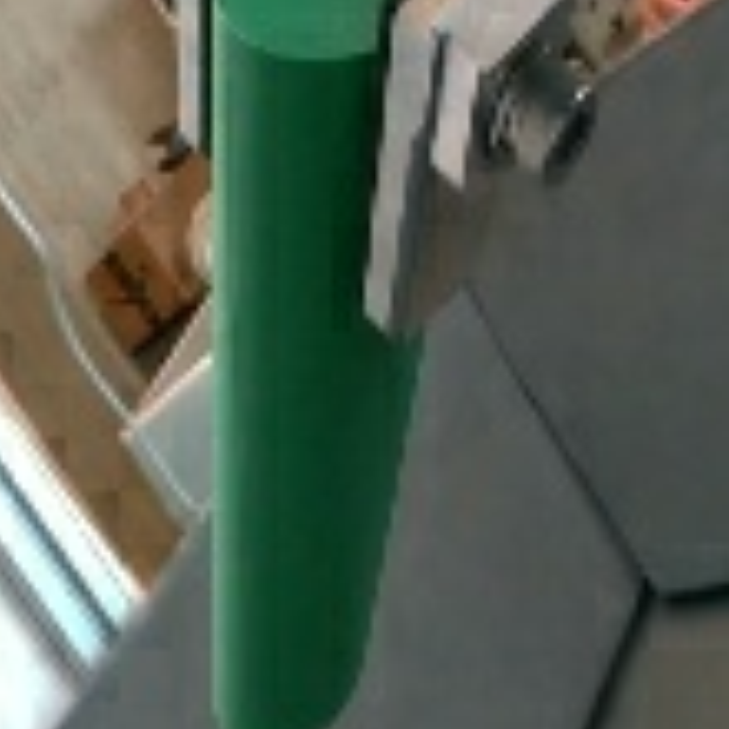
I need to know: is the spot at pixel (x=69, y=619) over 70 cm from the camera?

no

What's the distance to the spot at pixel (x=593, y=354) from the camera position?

55 cm

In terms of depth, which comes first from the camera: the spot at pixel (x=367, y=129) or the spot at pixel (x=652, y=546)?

the spot at pixel (x=367, y=129)

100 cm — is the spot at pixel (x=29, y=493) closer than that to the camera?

yes

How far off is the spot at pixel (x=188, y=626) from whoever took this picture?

50 cm

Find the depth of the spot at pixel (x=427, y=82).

11 cm

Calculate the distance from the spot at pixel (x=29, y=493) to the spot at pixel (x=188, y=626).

11 cm

